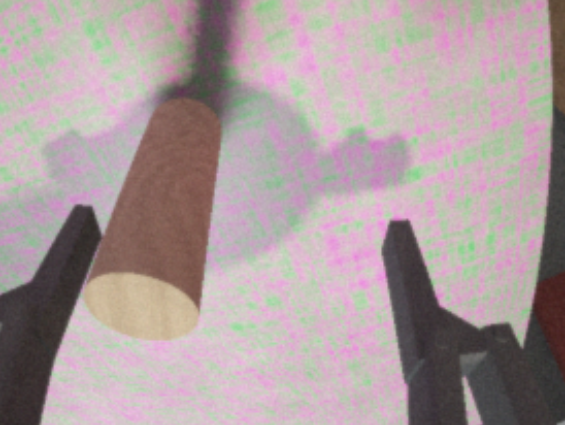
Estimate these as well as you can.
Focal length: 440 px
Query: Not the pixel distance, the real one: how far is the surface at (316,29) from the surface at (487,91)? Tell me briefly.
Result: About 2.9 inches apart.
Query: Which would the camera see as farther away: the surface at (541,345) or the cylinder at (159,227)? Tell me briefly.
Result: the surface at (541,345)
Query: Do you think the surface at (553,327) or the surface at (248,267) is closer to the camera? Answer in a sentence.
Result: The surface at (248,267) is closer.
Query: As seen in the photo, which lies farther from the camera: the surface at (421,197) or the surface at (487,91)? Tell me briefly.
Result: The surface at (421,197).
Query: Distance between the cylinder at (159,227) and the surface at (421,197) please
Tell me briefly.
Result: About 5.0 inches, straight-line.
